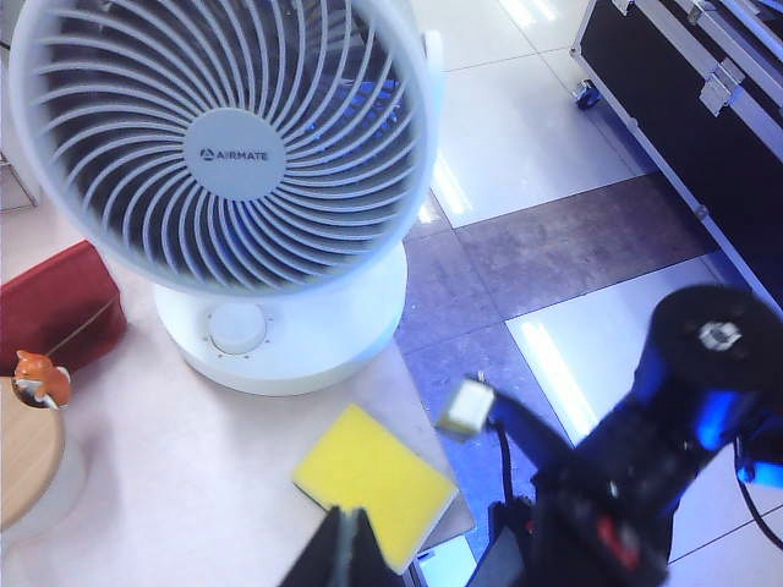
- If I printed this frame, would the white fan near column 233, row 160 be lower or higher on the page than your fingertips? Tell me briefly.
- In the frame, the white fan near column 233, row 160 appears higher than the fingertips.
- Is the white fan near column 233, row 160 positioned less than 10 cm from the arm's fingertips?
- No
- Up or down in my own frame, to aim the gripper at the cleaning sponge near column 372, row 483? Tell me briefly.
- Move down.
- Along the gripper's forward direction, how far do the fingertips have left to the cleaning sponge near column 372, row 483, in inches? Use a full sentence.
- Ignoring sideways offset, the cleaning sponge near column 372, row 483 is ahead of the fingertips along the tool axis by 8.4 in.
